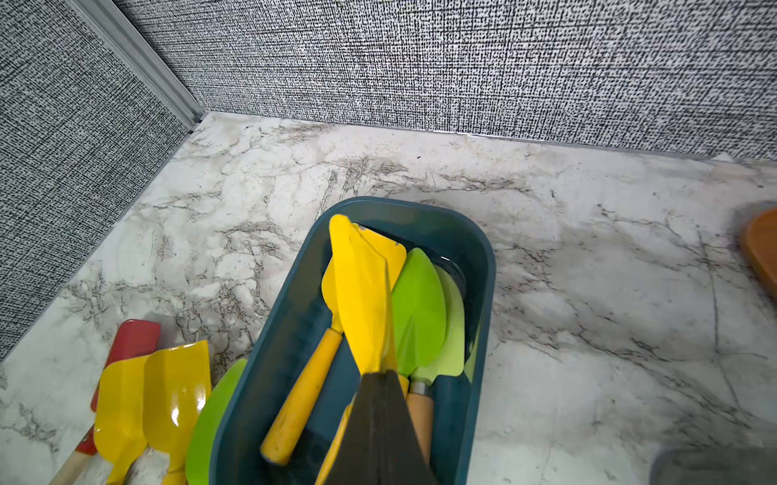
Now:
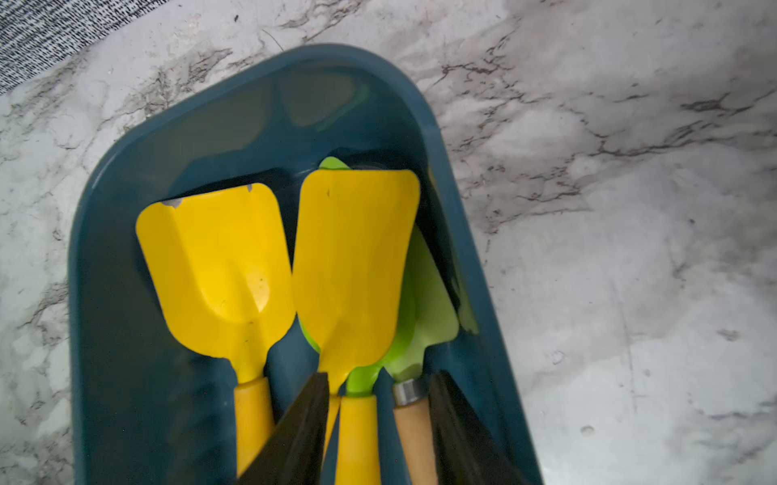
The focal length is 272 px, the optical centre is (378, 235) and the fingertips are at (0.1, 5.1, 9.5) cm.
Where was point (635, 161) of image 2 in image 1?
[595, 351]
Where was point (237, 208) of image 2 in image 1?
[383, 248]
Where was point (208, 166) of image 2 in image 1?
[380, 222]
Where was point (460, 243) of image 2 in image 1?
[481, 333]
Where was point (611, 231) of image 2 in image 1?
[567, 379]
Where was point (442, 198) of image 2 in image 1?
[483, 305]
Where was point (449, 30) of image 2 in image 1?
[525, 229]
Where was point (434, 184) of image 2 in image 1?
[484, 297]
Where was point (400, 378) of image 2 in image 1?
[420, 380]
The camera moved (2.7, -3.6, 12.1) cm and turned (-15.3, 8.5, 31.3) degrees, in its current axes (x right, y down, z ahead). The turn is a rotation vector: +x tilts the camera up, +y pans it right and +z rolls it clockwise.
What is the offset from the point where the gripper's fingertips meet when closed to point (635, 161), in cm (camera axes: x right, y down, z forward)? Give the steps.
In image 1: (595, 351)
Lens distortion: small
With the camera's turn undone = (595, 351) rotated by (15.3, -8.5, -31.3) degrees = (540, 167)
Parallax in x = 540 − 635 = -95 px
Pixels from centre = 540 − 378 = 162 px
Depth = (focal length × move right − pixels from centre × move ahead) / parallax = (272 × 2.7 − 162 × 12.1) / (-95) = (734.4 − 1960.2) / (-95) = -1225.8 / (-95) = 12.9 cm
Right of the camera ≈ 12.3 cm
Down from the camera ≈ -3.3 cm
Offset = (right, down, depth) − fingertips = (12.3, -3.3, 12.9) − (0.1, 5.1, 9.5) = (12.2, -8.4, 3.4) cm
Is that point where the fingertips would close? no
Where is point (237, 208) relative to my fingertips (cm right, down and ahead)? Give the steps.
In image 1: (383, 248)
Lens distortion: small
With the camera's turn undone = (383, 248) rotated by (15.3, -8.5, -31.3) degrees = (330, 184)
Parallax in x = 330 − 237 = 93 px
Pixels from centre = 330 − 378 = -48 px
Depth = (focal length × move right − pixels from centre × move ahead) / parallax = (272 × 2.7 − (-48) × 12.1) / 93 = (734.4 − (-580.8)) / 93 = 1315.2 / 93 = 14.1 cm
Right of the camera = (x − centre x) × depth / focal length = (237 − 378) × 14.1 / 272 = -7.3 cm
Down from the camera = (y − centre y) × depth / focal length = (208 − 235) × 14.1 / 272 = -1.4 cm
Offset = (right, down, depth) − fingertips = (-7.3, -1.4, 14.1) − (0.1, 5.1, 9.5) = (-7.4, -6.5, 4.6) cm
Is that point where the fingertips would close? no
